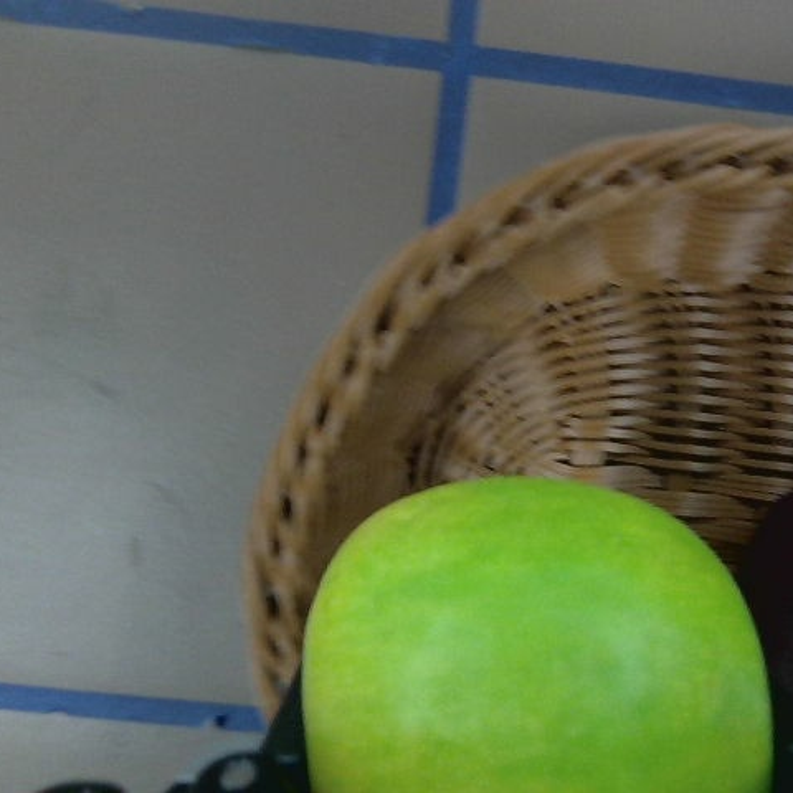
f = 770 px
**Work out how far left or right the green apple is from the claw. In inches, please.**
0.1 inches to the left

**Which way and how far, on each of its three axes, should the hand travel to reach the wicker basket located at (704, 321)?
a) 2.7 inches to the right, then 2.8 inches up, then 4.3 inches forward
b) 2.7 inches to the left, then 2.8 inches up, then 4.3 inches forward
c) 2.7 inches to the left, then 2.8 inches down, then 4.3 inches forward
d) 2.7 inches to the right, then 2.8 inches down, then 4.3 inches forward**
a)

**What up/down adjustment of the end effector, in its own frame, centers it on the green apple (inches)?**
0.7 inches up

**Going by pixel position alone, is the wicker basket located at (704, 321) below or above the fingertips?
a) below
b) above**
b)

